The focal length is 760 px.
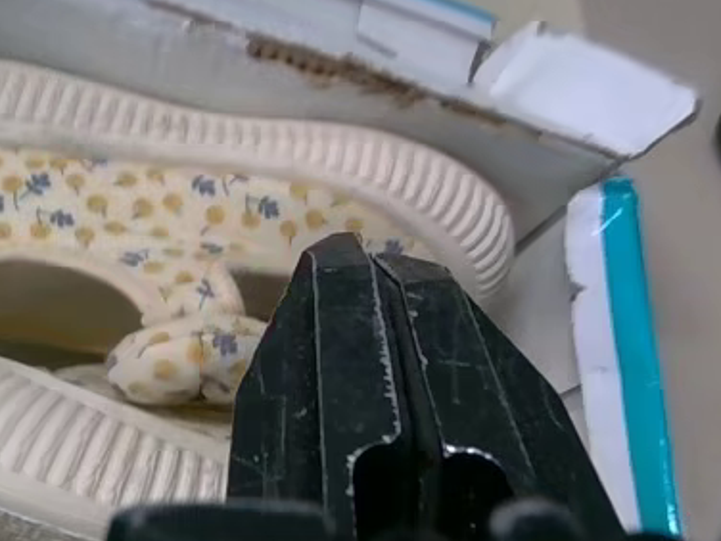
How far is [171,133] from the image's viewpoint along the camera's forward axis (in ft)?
0.528

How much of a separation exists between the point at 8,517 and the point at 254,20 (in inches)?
4.32

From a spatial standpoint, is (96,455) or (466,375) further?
(96,455)

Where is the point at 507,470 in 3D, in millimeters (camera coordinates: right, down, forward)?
(12, 16, 63)

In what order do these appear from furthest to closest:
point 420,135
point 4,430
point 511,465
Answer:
1. point 420,135
2. point 4,430
3. point 511,465

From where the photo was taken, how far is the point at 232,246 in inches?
6.07

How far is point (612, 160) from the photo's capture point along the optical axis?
183mm

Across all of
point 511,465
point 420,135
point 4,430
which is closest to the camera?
point 511,465

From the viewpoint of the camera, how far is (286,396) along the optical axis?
0.068 m

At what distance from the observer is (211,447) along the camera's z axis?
0.450 feet

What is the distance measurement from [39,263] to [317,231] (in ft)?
0.183

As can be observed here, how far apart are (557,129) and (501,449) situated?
128 mm

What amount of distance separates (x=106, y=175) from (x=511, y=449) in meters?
0.115

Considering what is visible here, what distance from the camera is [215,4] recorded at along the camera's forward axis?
0.540 feet

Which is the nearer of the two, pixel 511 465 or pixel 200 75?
pixel 511 465

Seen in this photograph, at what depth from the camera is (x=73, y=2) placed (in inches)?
6.26

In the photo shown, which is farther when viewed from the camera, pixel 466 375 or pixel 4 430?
pixel 4 430

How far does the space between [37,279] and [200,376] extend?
0.040 metres

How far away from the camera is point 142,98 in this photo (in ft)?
0.538

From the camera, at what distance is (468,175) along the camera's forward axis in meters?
0.175

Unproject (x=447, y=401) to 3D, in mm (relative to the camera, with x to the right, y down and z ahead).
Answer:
(8, 12, 68)

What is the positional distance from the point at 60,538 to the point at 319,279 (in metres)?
0.076

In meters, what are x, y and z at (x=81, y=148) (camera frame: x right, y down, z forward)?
(-0.059, -0.026, 0.156)
